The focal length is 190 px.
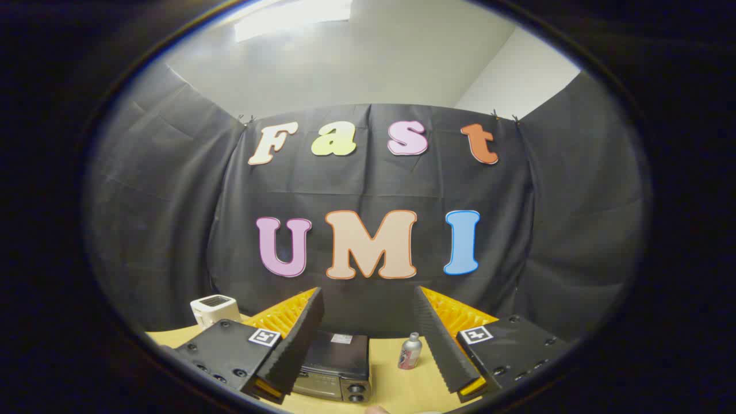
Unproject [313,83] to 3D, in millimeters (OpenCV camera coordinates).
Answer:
(-617, -1571, 1419)

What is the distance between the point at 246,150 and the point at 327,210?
0.72 m

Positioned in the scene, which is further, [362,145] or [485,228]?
[362,145]

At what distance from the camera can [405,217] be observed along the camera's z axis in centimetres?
71.8

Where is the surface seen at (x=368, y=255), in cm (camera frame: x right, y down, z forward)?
(-1.3, 17.6, 69.9)

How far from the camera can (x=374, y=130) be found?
0.83m

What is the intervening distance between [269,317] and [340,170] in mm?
768

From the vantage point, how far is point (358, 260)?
2.287ft

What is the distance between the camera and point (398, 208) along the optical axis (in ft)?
2.40

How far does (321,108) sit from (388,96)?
1.13 m

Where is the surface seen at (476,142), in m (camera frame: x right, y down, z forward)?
(0.517, -0.412, 0.770)

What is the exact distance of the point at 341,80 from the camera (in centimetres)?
143.8

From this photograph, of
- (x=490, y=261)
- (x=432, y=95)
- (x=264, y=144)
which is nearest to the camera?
(x=490, y=261)

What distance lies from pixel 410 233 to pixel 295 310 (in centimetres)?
63.9

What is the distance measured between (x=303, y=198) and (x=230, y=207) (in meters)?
0.46

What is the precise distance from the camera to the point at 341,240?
28.18 inches

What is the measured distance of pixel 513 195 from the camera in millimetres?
699

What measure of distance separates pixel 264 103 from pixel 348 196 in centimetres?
193.8

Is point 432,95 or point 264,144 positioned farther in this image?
point 432,95

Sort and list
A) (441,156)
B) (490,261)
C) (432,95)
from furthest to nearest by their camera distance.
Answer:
(432,95), (441,156), (490,261)

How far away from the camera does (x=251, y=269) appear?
0.73m

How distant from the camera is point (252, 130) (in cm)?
93.1

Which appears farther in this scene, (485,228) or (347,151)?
(347,151)
